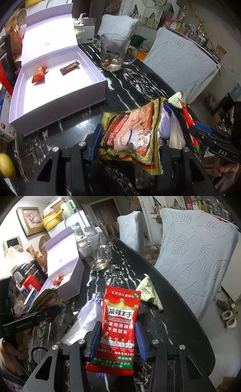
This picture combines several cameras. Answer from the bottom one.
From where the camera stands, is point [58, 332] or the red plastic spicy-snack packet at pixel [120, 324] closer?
red plastic spicy-snack packet at pixel [120, 324]
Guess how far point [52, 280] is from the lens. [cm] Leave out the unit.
42.7
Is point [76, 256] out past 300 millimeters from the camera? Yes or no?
Yes
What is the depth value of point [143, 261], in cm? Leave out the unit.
29.4
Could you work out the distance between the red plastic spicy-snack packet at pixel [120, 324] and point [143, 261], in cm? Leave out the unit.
25.2
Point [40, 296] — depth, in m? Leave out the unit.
0.133
